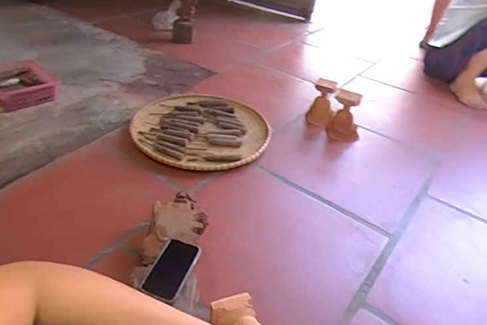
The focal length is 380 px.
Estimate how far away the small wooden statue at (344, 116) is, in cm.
142.1
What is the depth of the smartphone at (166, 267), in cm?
80.2
